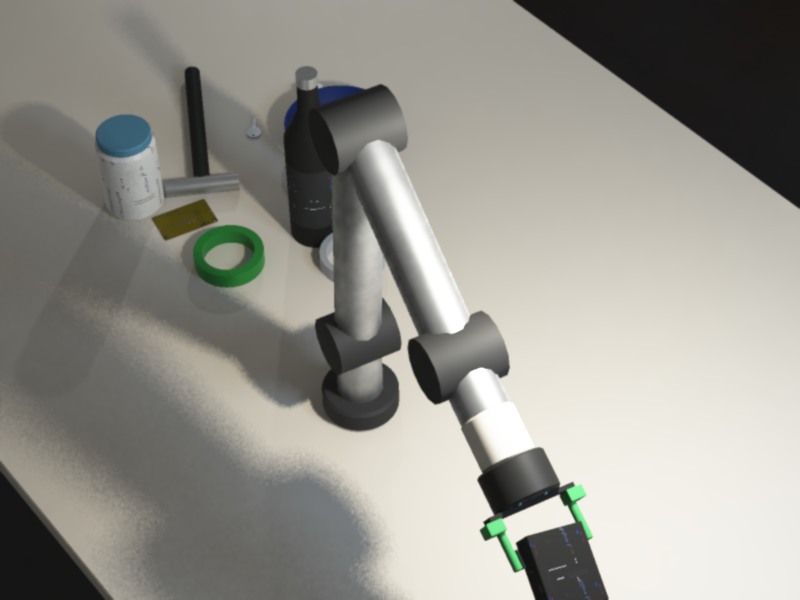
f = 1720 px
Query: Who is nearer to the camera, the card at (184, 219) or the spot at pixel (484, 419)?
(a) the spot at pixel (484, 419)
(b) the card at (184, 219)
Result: (a)
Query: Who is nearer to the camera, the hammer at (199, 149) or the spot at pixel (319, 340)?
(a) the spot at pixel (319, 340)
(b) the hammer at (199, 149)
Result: (a)
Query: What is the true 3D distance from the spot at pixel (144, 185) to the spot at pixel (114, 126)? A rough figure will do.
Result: 0.1 m
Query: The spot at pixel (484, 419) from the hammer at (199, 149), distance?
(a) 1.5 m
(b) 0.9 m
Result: (b)
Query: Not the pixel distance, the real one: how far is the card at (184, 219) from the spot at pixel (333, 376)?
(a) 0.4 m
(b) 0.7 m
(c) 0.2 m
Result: (a)
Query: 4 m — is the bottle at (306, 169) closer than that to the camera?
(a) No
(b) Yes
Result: (b)
